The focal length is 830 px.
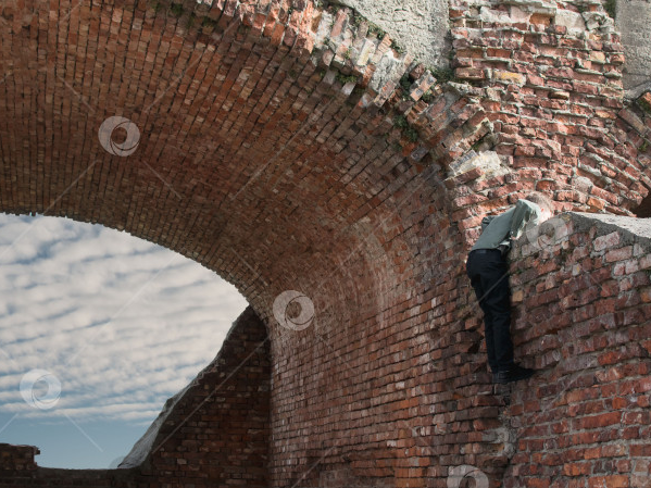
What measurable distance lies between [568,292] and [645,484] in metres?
1.14

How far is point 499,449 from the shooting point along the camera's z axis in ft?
17.3

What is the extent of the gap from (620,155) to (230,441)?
6.24 meters

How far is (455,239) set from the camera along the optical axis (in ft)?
19.5

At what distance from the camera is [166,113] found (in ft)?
22.5

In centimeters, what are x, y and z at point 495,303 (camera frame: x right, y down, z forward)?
(107, 38, 521)

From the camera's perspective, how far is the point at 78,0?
5.65 m

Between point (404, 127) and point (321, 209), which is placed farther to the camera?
point (321, 209)

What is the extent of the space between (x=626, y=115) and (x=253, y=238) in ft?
13.2

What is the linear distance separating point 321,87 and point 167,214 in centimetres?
344

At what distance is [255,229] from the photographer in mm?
8554

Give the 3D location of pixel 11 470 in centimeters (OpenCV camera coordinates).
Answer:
(-379, 273, 1021)

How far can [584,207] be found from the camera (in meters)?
6.10

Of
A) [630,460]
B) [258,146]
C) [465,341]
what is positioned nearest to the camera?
[630,460]

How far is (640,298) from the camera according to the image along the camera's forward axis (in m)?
4.26

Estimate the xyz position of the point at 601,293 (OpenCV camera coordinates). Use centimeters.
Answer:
(151, 27, 451)

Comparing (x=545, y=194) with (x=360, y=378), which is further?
(x=360, y=378)

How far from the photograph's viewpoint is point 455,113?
600 centimetres

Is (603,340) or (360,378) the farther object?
(360,378)

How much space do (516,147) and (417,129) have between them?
0.73 meters

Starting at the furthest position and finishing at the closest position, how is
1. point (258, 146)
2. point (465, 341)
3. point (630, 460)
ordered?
point (258, 146)
point (465, 341)
point (630, 460)

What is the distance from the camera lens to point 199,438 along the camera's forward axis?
10.5 meters

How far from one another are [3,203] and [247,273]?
108 inches
